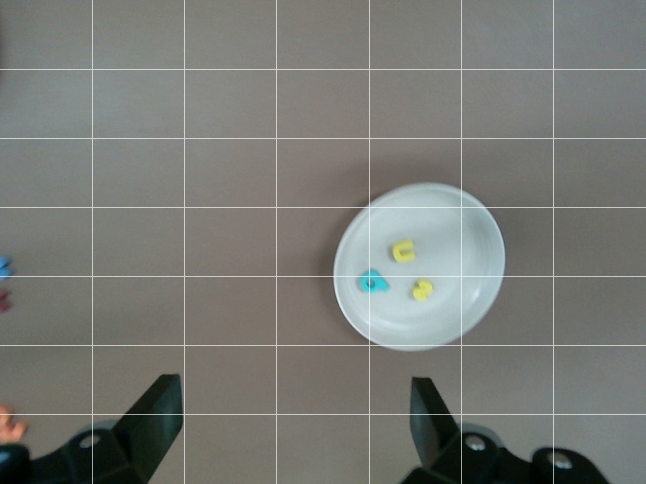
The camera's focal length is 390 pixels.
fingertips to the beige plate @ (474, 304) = 14 inches
